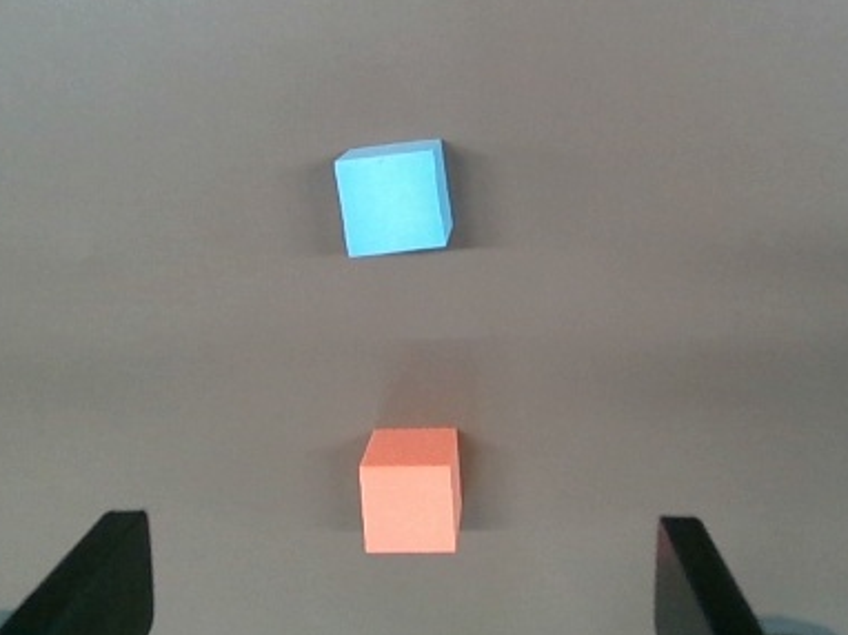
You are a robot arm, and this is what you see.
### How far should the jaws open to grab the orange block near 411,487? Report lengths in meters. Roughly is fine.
Roughly 0.07 meters

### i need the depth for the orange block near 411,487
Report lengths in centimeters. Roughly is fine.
Roughly 56 centimeters

